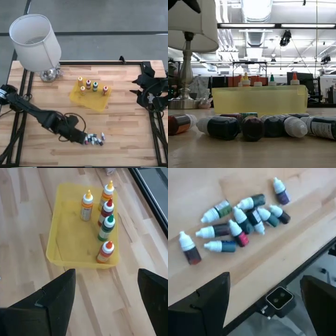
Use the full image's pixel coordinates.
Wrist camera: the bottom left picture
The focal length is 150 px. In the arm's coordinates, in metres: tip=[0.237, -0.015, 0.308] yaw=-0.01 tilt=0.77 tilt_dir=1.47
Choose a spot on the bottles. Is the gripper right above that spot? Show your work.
Bottles: at (106, 219)
Where the gripper would land: (89, 305)
Gap right in the image ≈ 0.037 m
Gap up in the image ≈ 0.206 m
Image right, in the arm's axes = (cos(yaw), sin(yaw)) = (cos(-0.01), sin(-0.01)) = (1.000, -0.010)
Image up, in the arm's axes = (-sin(yaw), cos(yaw)) = (0.010, 1.000)
Move = gap right × image right + gap up × image up = 0.037 × (1.000, -0.010) + 0.206 × (0.010, 1.000) = (0.039, 0.206) m
Goal = tip + move = (0.237, -0.015) + (0.039, 0.206) = (0.276, 0.191) m
Length of the move = √(0.039² + 0.206²) = 0.210 m
Lined up (within 0.02 m)? 0.210 ≥ 0.02, so no
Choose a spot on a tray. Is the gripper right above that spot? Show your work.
Tray: at (73, 238)
Where the gripper would land: (89, 305)
Gap right in the image ≈ -0.052 m
Gap up in the image ≈ 0.195 m
Image right, in the arm's axes = (cos(yaw), sin(yaw)) = (cos(-0.01), sin(-0.01)) = (1.000, -0.010)
Image up, in the arm's axes = (-sin(yaw), cos(yaw)) = (0.010, 1.000)
Move = gap right × image right + gap up × image up = -0.052 × (1.000, -0.010) + 0.195 × (0.010, 1.000) = (-0.050, 0.196) m
Goal = tip + move = (0.237, -0.015) + (-0.050, 0.196) = (0.187, 0.181) m
Length of the move = √((-0.050)² + 0.196²) = 0.202 m
Lined up (within 0.02 m)? 0.202 ≥ 0.02, so no
